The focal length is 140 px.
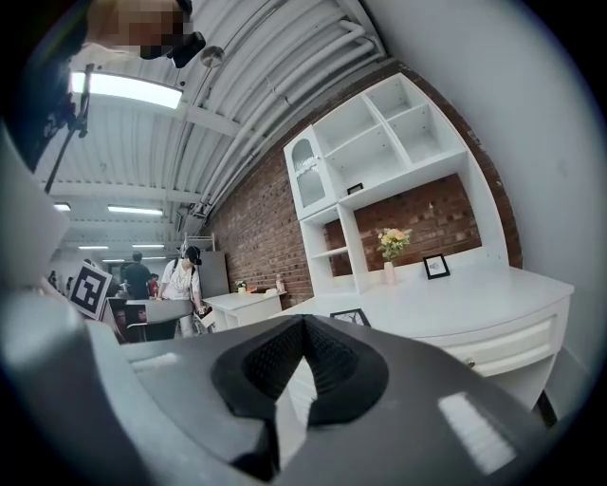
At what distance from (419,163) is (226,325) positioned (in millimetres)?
2122

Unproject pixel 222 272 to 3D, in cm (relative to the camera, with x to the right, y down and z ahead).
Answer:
(-141.8, 47.8, 224.1)

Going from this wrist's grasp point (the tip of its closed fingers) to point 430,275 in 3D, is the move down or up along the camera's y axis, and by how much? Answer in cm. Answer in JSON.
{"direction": "down", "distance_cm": 9.4}

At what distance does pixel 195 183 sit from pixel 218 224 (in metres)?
0.942

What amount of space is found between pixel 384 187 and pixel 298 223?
842 millimetres

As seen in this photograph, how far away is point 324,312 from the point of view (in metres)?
0.547

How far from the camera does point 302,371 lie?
0.764 ft

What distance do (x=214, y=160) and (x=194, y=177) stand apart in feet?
1.889

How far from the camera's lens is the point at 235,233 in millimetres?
2166

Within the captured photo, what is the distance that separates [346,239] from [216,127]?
6.335 feet

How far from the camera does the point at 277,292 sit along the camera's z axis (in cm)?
131.5

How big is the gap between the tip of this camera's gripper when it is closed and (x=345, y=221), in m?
0.706

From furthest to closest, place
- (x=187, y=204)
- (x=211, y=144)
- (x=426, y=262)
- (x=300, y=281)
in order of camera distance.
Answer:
(x=187, y=204) → (x=211, y=144) → (x=300, y=281) → (x=426, y=262)

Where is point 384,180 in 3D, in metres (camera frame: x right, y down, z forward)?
(0.371, -0.300, 0.585)

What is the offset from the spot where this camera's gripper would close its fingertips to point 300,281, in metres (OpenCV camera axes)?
(-0.039, 0.291, 1.224)

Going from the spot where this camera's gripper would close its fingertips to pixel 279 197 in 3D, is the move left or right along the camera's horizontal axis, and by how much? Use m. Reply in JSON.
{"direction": "left", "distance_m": 0.272}

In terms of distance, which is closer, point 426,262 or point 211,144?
point 426,262

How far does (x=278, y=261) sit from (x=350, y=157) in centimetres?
117.7

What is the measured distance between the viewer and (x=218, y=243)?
2703 millimetres

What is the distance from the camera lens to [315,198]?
0.829 metres

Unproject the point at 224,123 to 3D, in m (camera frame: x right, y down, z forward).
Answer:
(-0.981, -1.475, 1.295)

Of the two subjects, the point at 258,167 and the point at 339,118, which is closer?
the point at 339,118

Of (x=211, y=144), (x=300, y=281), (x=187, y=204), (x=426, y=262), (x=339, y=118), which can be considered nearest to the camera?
(x=426, y=262)

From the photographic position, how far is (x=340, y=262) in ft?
3.489

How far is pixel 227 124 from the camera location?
1324mm

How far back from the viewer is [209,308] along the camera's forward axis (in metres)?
1.542
